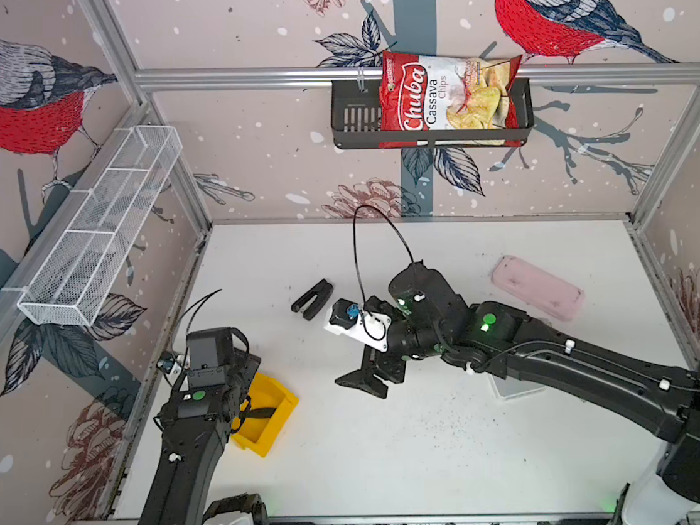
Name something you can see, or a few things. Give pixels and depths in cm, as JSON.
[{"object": "red cassava chips bag", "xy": [419, 92], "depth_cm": 89.1}, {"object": "white wire mesh shelf", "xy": [64, 285], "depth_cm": 71.0}]
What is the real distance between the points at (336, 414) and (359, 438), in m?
0.061
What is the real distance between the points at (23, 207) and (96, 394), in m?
0.370
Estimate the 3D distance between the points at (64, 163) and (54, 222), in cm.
11.8
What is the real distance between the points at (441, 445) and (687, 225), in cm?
77.2
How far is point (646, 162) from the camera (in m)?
1.142
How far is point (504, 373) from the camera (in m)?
0.531
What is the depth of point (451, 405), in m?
0.905
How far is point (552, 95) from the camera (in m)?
1.011
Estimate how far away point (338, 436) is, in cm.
86.2
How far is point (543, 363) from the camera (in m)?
0.500
